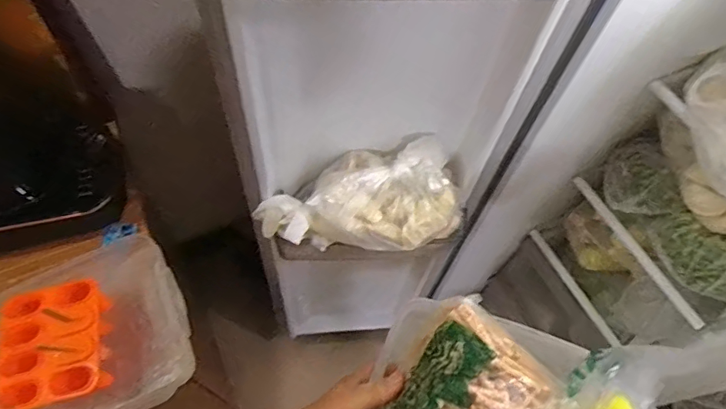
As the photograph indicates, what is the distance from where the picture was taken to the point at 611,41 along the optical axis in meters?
0.564

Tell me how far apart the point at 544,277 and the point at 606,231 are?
221 millimetres

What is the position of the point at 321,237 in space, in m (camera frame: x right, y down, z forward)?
(-0.057, 0.044, 0.660)

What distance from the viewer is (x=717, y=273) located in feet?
2.275

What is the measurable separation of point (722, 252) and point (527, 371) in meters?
0.482

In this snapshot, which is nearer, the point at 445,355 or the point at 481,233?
the point at 445,355

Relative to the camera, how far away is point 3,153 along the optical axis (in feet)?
2.647

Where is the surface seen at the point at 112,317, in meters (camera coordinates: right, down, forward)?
(-0.333, 0.150, 0.651)

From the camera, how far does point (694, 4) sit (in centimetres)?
53.6

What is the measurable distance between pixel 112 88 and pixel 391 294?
0.846 metres

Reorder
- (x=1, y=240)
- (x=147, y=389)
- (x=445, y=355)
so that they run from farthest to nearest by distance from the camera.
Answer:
(x=1, y=240)
(x=147, y=389)
(x=445, y=355)

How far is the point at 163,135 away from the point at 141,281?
0.466m

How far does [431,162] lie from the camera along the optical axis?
0.655 meters

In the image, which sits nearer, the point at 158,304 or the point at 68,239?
the point at 158,304

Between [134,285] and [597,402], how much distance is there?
567mm

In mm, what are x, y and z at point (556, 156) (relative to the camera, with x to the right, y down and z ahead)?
(305, -76, 772)

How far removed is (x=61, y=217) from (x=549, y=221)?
87.8 centimetres

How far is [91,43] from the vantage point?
0.797m

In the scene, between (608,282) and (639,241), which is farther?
(608,282)

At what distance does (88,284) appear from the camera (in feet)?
2.022

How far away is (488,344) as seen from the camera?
0.397m

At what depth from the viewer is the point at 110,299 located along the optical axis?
0.655 metres

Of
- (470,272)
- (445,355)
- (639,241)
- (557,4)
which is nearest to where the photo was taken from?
(445,355)
